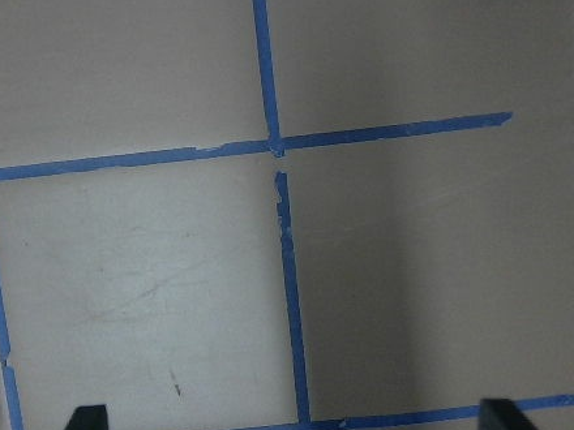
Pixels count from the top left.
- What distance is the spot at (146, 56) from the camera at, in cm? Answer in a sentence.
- The photo places the spot at (146, 56) at a depth of 46 centimeters.
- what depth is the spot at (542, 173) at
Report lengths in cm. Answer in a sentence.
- Seen from the camera, the spot at (542, 173) lies at a depth of 49 centimeters.
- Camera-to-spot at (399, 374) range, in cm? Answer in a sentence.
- In camera coordinates, the spot at (399, 374) has a depth of 51 centimeters.
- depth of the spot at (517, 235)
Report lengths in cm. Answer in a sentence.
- The z-distance from the camera to the spot at (517, 235) is 50 centimeters.
